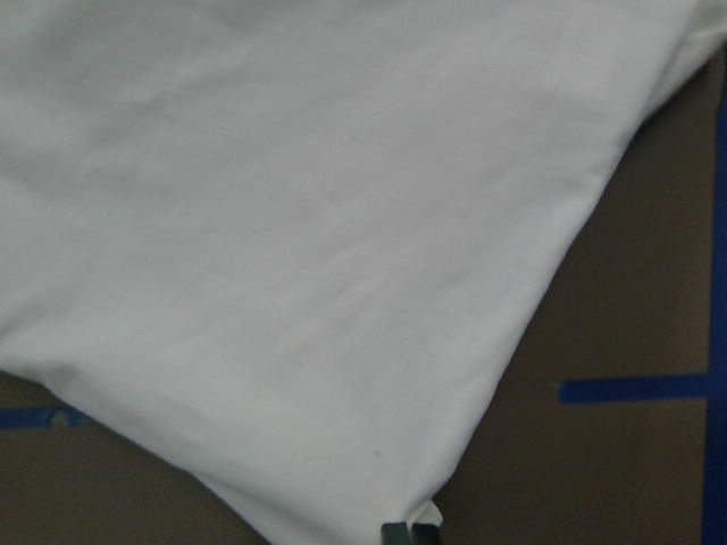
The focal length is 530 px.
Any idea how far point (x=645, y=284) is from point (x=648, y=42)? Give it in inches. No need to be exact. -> Just about 3 in.
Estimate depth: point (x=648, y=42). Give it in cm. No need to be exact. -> I'd estimate 18 cm.
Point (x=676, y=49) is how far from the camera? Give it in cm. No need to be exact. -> 18 cm or so.
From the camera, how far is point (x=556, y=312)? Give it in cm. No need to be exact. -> Roughly 20 cm.
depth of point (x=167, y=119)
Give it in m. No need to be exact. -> The depth is 0.20 m.
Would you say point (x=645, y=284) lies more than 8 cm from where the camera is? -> Yes
